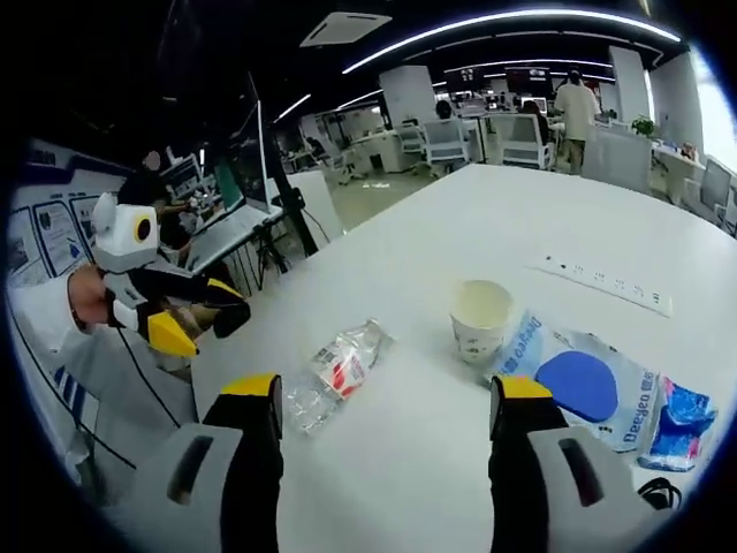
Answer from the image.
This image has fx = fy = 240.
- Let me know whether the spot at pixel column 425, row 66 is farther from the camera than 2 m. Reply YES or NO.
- YES.
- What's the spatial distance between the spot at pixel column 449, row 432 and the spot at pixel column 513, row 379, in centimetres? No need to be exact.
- 17 cm.
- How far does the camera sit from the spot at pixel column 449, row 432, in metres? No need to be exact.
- 0.20 m.
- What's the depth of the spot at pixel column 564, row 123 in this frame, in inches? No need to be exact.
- 62 in.
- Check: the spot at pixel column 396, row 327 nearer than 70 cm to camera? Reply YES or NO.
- YES.
